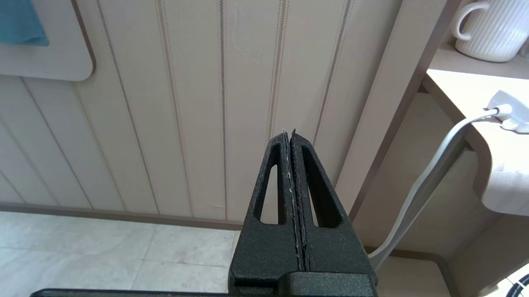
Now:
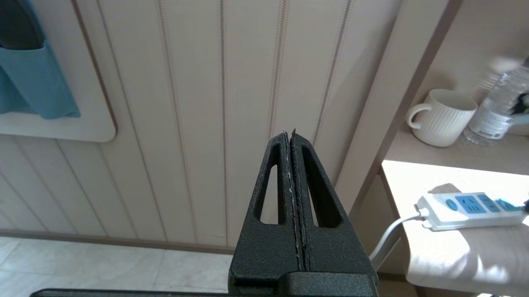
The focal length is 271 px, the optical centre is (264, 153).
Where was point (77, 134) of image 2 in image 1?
[47, 70]
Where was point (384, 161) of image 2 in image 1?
[429, 70]
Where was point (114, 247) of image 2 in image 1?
[100, 221]
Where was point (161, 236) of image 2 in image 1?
[153, 208]
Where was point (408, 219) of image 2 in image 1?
[480, 120]
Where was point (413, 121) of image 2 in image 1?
[461, 30]
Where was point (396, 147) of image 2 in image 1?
[440, 61]
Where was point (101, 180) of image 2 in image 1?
[80, 135]
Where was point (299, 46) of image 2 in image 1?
out of view
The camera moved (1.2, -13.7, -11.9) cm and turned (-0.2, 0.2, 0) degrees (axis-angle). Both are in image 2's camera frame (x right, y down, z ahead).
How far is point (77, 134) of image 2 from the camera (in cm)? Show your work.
Same point in image 1: (47, 70)
Lens distortion: small
Without the rotation = (47, 70) rotated by (0.2, -0.2, 0) degrees = (45, 69)
Parallax in y = 69 - 134 = -65 px
Pixels from centre = 69 - 153 = -84 px
Depth = (focal length * move down - pixels from centre * move ahead) / parallax = (271 * (-13.7) - (-84) * (-11.9)) / (-65) = (-3712.7 - 999.6) / (-65) = -4712.3 / (-65) = 72.5 cm
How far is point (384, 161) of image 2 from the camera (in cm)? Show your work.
Same point in image 1: (429, 70)
Lens distortion: small
Without the rotation = (429, 70) rotated by (0.2, -0.2, 0) degrees = (428, 69)
Parallax in y = 69 - 161 = -92 px
Pixels from centre = 69 - 153 = -84 px
Depth = (focal length * move down - pixels from centre * move ahead) / parallax = (271 * (-13.7) - (-84) * (-11.9)) / (-92) = (-3712.7 - 999.6) / (-92) = -4712.3 / (-92) = 51.2 cm
